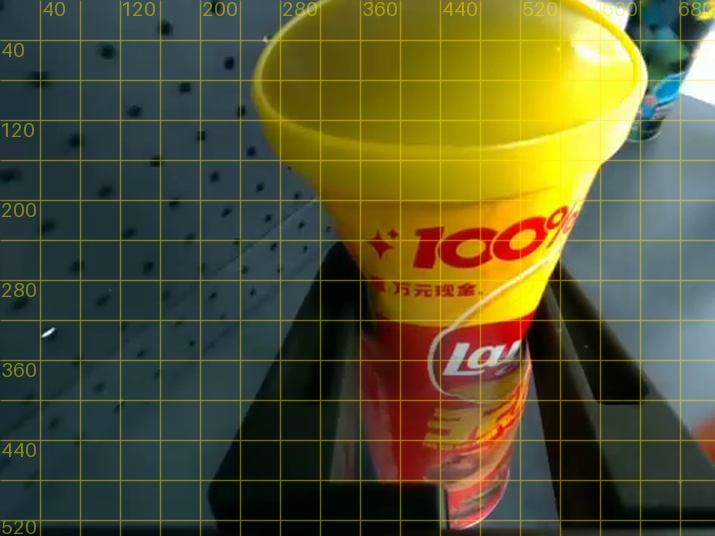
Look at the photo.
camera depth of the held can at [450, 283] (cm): 7.7
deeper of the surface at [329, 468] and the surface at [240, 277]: surface at [240, 277]
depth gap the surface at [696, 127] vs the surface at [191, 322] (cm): 15.0
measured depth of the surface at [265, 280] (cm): 33.1
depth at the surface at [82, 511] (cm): 25.8
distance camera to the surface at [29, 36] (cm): 18.4
